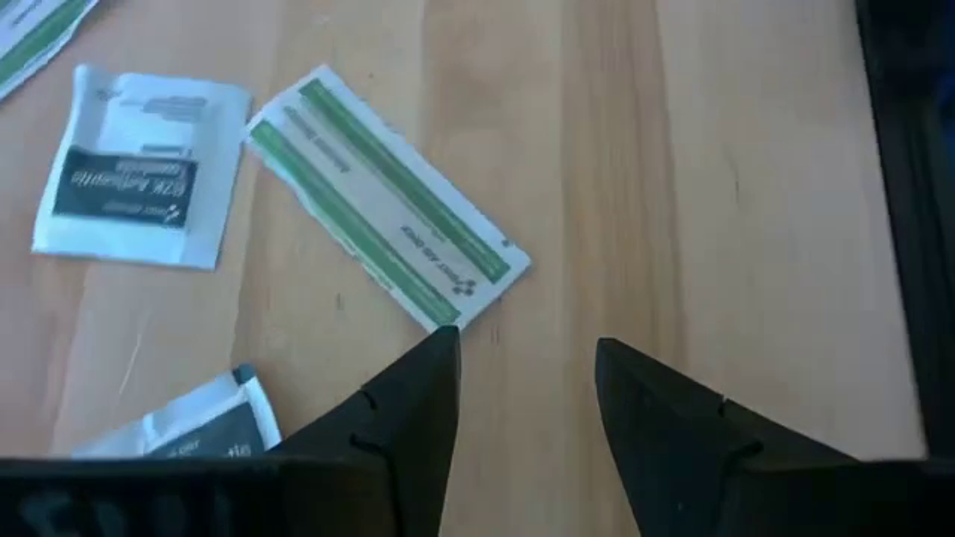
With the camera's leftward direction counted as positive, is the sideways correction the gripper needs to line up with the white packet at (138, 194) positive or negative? Positive
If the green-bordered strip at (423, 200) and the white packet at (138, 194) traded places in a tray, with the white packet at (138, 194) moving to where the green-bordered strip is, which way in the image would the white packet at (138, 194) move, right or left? Right
